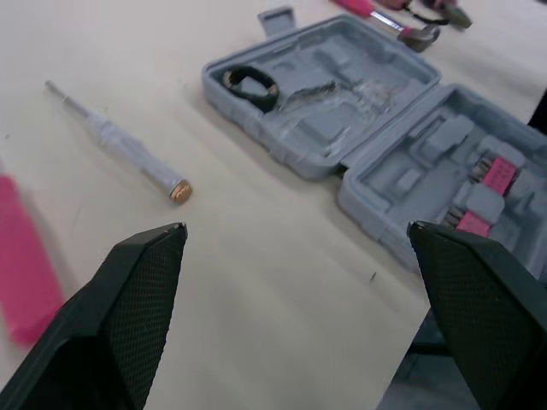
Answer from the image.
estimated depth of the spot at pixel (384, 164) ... 23cm
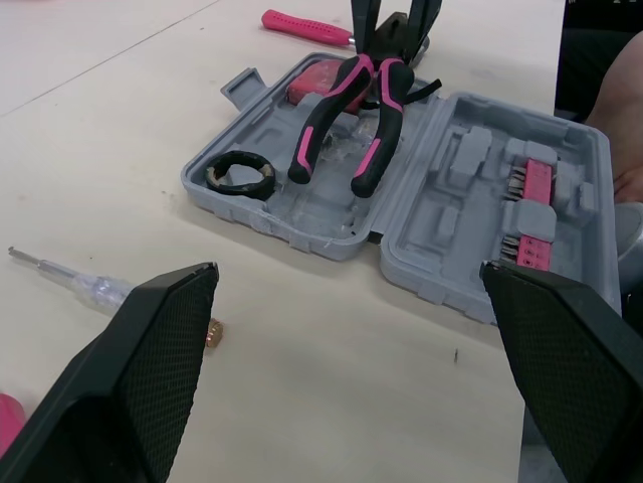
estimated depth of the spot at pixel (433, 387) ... 18cm
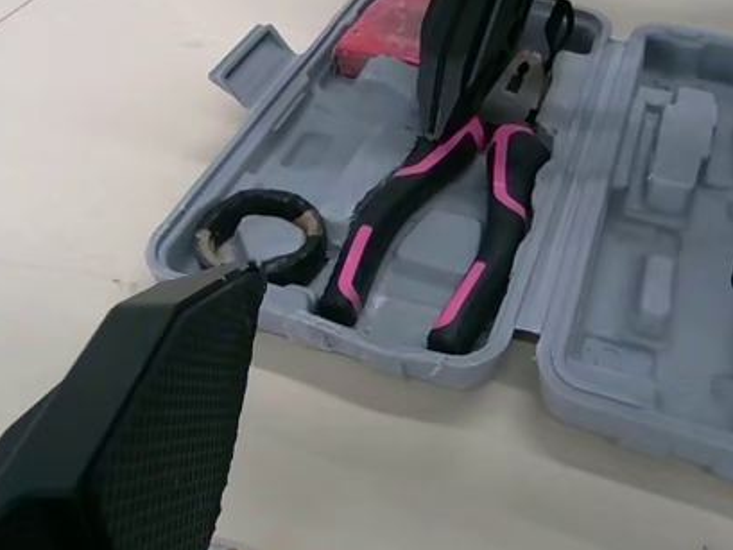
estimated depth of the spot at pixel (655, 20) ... 33cm
